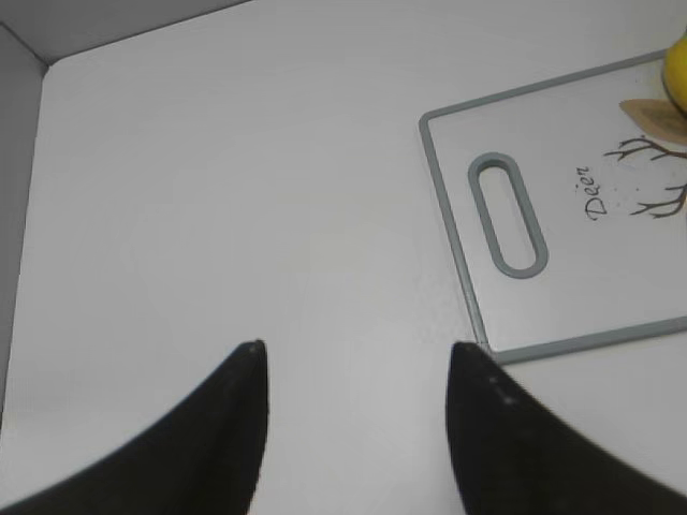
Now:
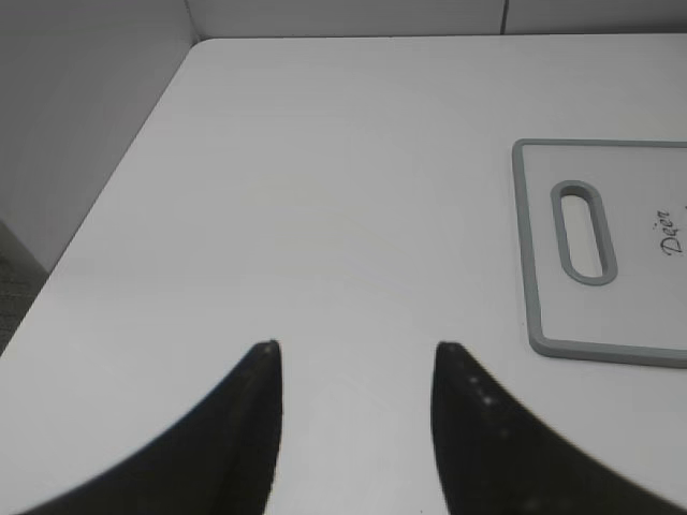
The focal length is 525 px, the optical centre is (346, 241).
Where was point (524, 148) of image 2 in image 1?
[430, 124]
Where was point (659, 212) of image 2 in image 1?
[578, 170]
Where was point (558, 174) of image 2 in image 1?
[471, 149]
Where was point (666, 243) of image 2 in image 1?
[590, 205]
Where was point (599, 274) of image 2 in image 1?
[531, 262]
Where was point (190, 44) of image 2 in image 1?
[40, 73]
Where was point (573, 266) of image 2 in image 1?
[504, 259]
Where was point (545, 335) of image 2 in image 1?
[491, 345]
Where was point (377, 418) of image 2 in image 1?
[358, 482]
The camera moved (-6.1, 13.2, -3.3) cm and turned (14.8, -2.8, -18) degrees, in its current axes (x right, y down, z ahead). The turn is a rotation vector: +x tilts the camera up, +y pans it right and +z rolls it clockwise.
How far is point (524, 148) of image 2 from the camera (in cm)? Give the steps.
Match in image 1: (430, 124)
Lens distortion: small
Without the rotation = (430, 124) rotated by (-14.8, 2.8, 18) degrees = (465, 294)
Shift in y = 294 - 148 = 146 px
Pixels from centre = 294 - 241 = 53 px
Depth = (focal length * move down - pixels from centre * move ahead) / shift = (525 * 13.2 - 53 * (-3.3)) / 146 = (6930 - (-174.9)) / 146 = 7104.9 / 146 = 48.7 cm
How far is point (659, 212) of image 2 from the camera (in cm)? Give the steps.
Match in image 1: (578, 170)
Lens distortion: small
Without the rotation = (578, 170) rotated by (-14.8, 2.8, 18) degrees = (603, 387)
Shift in y = 387 - 212 = 175 px
Pixels from centre = 387 - 241 = 146 px
Depth = (focal length * move down - pixels from centre * move ahead) / shift = (525 * 13.2 - 146 * (-3.3)) / 175 = (6930 - (-481.8)) / 175 = 7411.8 / 175 = 42.4 cm
